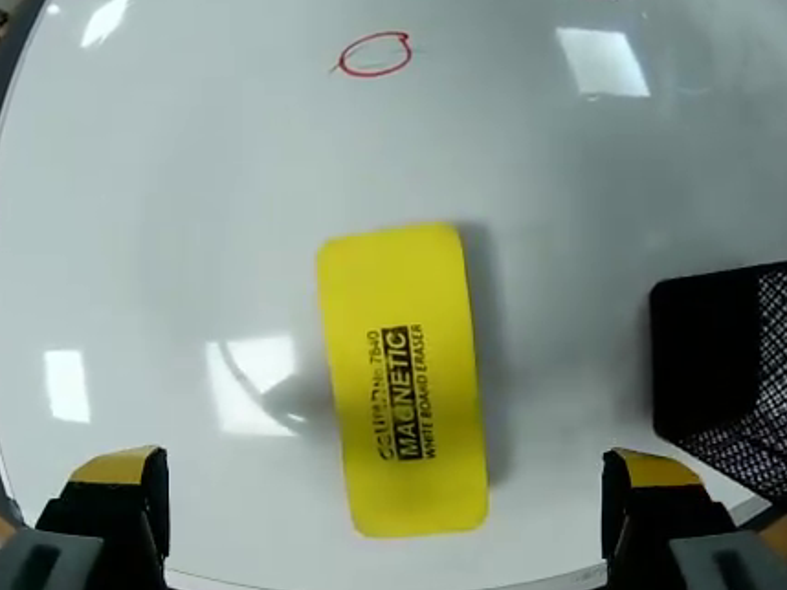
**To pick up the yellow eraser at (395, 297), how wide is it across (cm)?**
4.7 centimeters.

